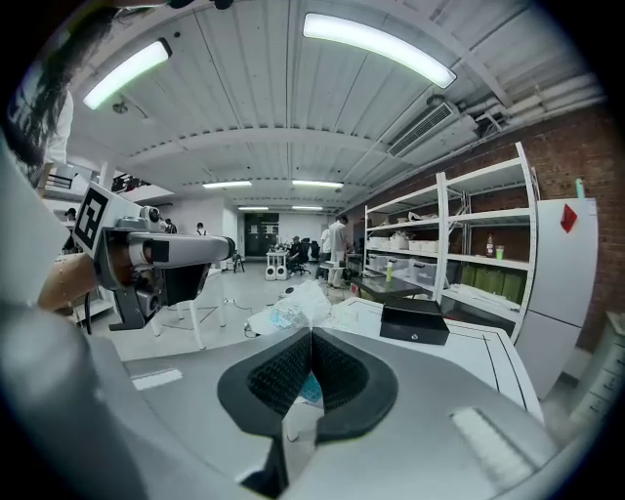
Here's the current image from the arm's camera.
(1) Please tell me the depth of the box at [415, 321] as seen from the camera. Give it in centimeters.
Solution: About 51.0 centimeters.
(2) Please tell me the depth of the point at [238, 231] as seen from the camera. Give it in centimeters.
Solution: About 590.6 centimeters.
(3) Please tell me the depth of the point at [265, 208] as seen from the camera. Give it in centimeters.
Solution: About 567.4 centimeters.
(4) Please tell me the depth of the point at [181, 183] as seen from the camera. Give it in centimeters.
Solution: About 339.0 centimeters.
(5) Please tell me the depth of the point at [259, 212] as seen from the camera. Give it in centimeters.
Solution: About 574.6 centimeters.
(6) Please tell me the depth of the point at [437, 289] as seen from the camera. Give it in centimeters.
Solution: About 145.9 centimeters.
